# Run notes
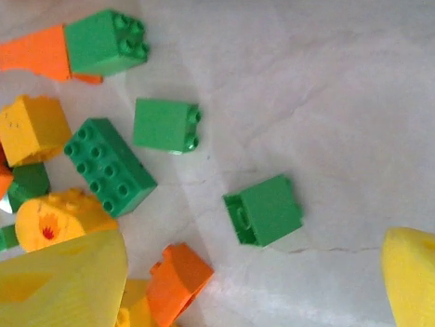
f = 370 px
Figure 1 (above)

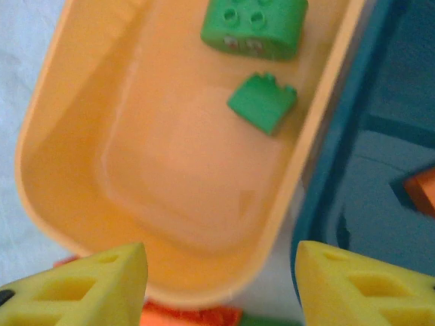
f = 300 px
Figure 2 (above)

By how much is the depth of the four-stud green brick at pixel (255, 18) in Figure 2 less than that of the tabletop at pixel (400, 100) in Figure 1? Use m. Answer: 0.03
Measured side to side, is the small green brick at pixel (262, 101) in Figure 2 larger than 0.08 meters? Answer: No.
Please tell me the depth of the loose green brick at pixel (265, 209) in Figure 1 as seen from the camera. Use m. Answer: 0.20
